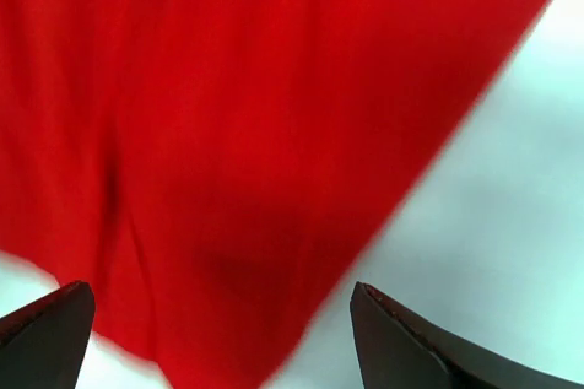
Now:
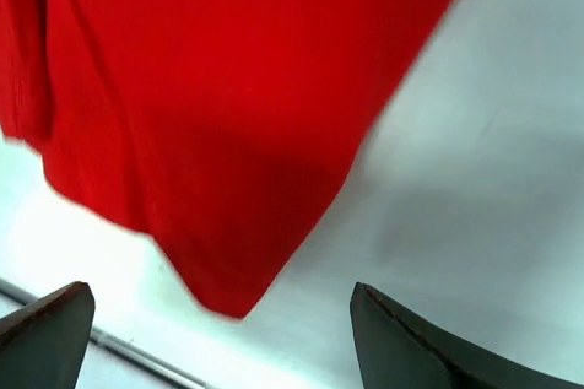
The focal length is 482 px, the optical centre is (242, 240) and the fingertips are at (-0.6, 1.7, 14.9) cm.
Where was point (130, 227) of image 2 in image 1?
[142, 356]
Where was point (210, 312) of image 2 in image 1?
out of view
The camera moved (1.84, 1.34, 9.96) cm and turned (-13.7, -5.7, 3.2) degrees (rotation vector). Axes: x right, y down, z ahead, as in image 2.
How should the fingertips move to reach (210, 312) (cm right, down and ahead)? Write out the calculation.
In image 1: out of view, so can't triangulate
Estimated depth ≈ 19.7 cm
Right of the camera = (x - centre x) * depth / focal length = (210 - 242) * 19.7 / 482 = -1.3 cm
Down from the camera = (y - centre y) * depth / focal length = (312 - 240) * 19.7 / 482 = 2.9 cm
From the fingertips = (right, down, depth) - fingertips = (-1.3, 2.9, 19.7) - (-0.6, 1.7, 14.9) = (-0.7, 1.2, 4.8) cm
Is that point where the fingertips would close? no
